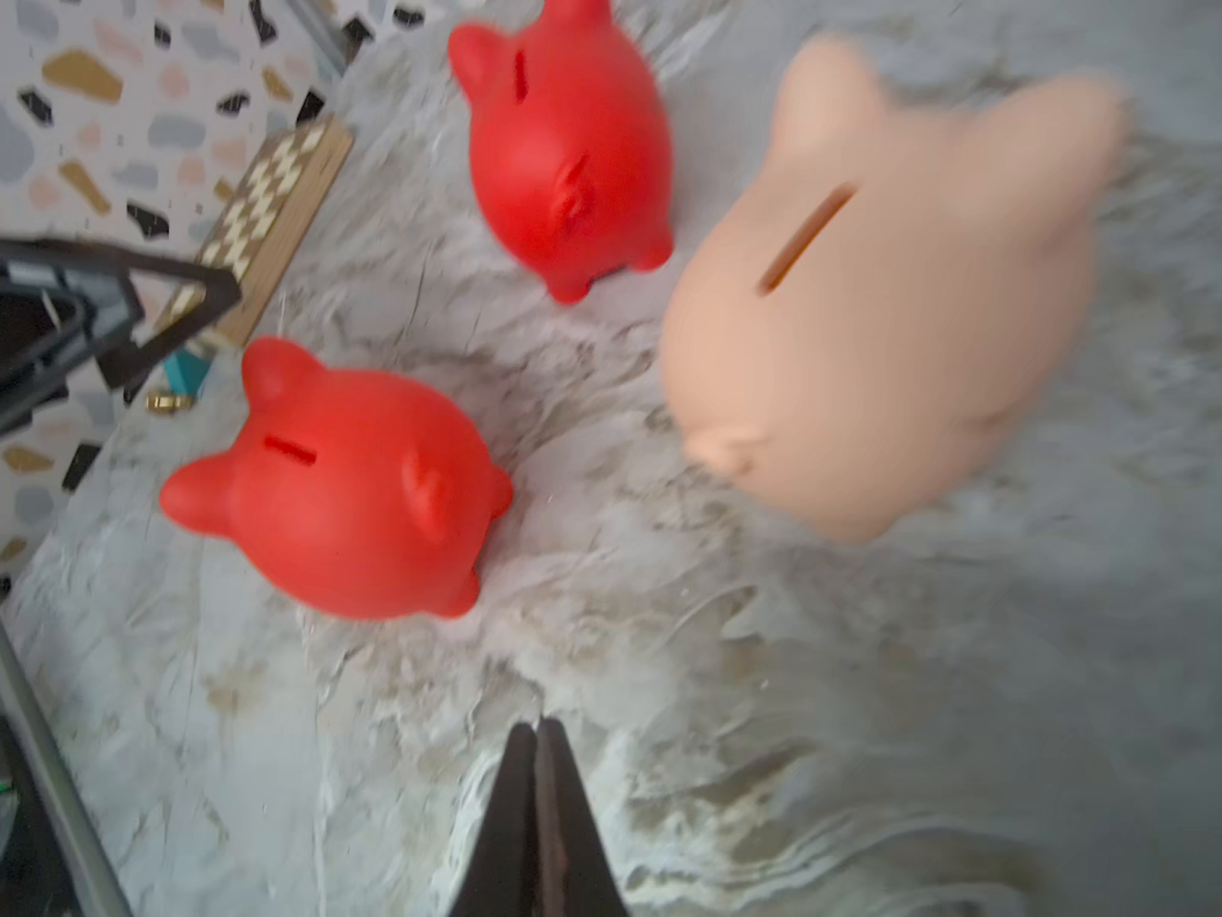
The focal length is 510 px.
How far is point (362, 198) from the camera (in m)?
0.47
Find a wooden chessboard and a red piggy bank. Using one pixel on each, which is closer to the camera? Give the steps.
Wooden chessboard: at (260, 231), depth ≈ 47.7 cm
Red piggy bank: at (357, 488), depth ≈ 18.3 cm
Comparison: 18.3 < 47.7
Closer: red piggy bank
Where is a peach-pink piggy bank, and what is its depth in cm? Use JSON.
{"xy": [886, 288], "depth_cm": 11.6}
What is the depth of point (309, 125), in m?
0.53
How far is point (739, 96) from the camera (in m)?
0.30
